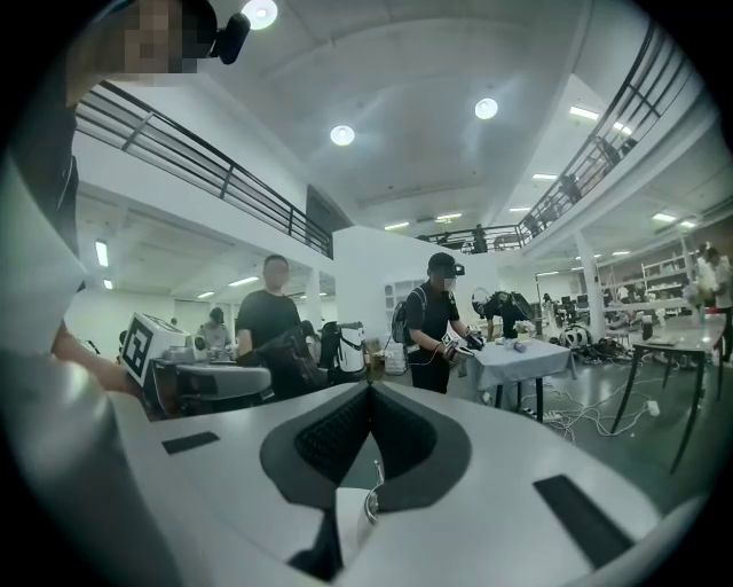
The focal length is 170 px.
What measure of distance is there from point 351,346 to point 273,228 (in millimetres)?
2744

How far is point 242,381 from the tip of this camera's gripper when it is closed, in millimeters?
124

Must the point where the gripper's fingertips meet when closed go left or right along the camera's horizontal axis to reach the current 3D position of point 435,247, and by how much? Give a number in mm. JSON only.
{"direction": "right", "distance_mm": 1710}

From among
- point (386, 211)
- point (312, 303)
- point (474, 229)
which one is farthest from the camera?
point (386, 211)

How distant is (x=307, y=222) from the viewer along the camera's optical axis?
4.397m

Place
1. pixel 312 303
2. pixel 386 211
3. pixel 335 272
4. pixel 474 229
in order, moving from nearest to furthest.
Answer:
pixel 312 303, pixel 335 272, pixel 474 229, pixel 386 211

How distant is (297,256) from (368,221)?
5.384 metres

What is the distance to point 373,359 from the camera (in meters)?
3.736

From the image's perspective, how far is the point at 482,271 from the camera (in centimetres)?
403.6

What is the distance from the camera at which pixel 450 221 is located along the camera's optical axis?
834.7 cm

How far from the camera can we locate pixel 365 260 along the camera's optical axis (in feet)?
14.872

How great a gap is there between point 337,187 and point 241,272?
4.219 meters

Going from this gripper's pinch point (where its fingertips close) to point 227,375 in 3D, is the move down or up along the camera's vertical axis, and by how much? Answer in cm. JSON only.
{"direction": "down", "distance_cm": 2.6}

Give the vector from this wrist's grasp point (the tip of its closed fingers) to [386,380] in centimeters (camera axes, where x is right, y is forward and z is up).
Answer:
(37.5, 316.2, -168.5)

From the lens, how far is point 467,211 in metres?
7.637

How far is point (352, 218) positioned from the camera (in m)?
7.110

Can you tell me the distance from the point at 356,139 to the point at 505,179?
568.7 centimetres

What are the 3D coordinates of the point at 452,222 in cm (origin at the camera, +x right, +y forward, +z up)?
(452.5, 831.8, 380.2)

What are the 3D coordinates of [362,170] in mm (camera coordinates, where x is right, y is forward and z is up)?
(-194, 5045, 4136)

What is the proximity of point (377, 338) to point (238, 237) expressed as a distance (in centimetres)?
356.0

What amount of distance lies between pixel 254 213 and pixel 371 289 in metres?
3.099

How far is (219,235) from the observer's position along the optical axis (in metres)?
2.113

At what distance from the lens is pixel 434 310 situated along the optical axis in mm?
1263

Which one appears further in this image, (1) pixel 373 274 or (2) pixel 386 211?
(2) pixel 386 211

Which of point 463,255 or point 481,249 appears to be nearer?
point 463,255

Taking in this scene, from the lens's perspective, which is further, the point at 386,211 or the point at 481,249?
the point at 386,211

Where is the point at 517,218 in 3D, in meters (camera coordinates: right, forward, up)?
(7.299, 6.514, 3.715)
